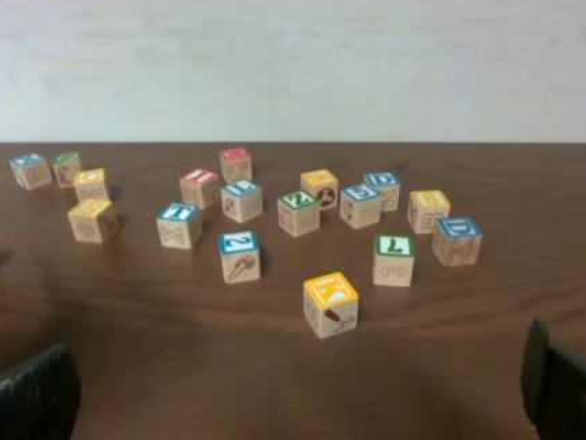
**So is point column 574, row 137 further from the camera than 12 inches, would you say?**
Yes

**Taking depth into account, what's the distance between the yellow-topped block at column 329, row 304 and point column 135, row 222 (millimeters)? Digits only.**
242

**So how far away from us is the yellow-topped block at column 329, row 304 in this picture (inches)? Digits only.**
11.8

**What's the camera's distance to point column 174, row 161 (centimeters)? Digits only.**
56.8

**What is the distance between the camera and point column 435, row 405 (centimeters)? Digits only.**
26.7

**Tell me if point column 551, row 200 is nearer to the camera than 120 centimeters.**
Yes

